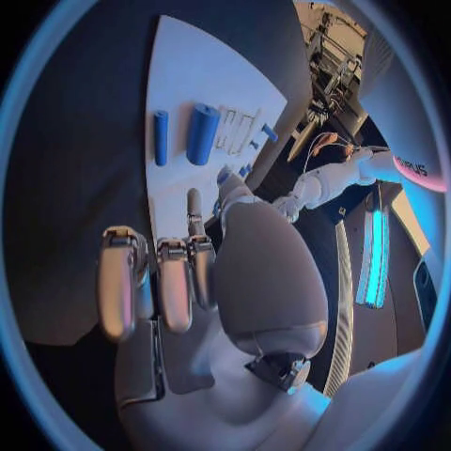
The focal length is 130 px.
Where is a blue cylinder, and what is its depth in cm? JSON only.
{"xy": [204, 117], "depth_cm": 11.5}
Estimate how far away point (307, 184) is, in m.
0.39
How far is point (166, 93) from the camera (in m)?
0.09
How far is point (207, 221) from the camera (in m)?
0.48
